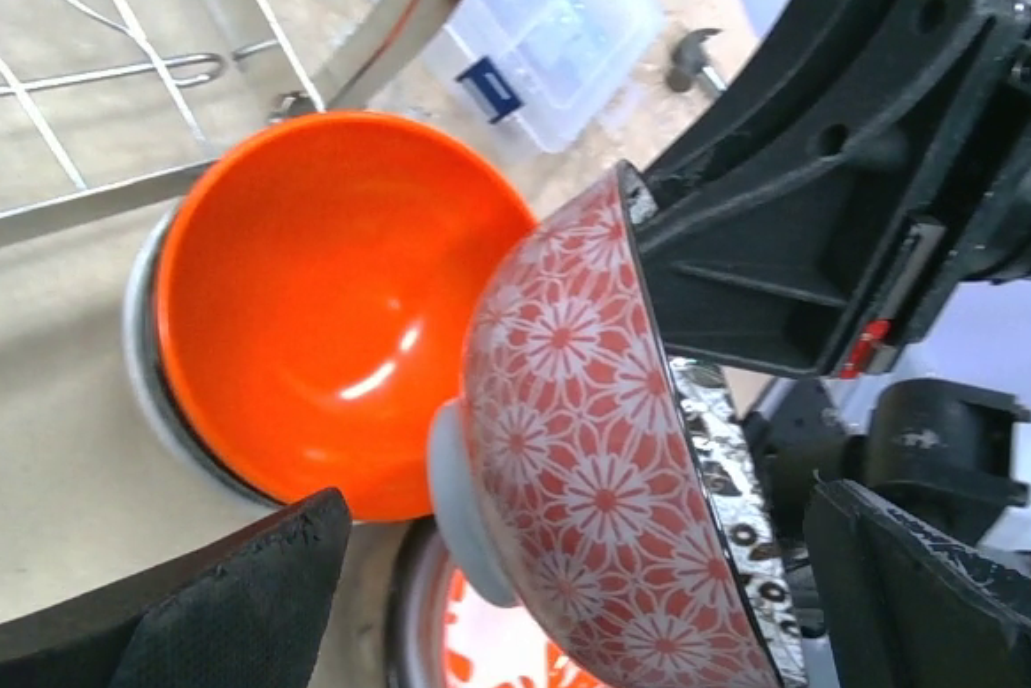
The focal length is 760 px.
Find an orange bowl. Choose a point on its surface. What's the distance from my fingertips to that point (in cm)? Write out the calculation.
Where the fingertips would meet: pixel (589, 500), depth ≈ 14.8 cm
Orange bowl: pixel (349, 226), depth ≈ 23.4 cm
Ahead = object depth − fingertip depth = 23.4 − 14.8 = 8.6 cm
Right of the fingertips ≈ -7.8 cm
Down from the fingertips ≈ -6.9 cm
Straight-line distance = √(ahead² + right² + down²) = √(8.6² + (-7.8)² + (-6.9)²) = 13.5 cm
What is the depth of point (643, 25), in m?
0.42
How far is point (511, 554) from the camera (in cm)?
12.7
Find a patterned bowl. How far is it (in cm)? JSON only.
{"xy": [599, 504], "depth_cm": 11.1}
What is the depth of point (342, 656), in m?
0.28
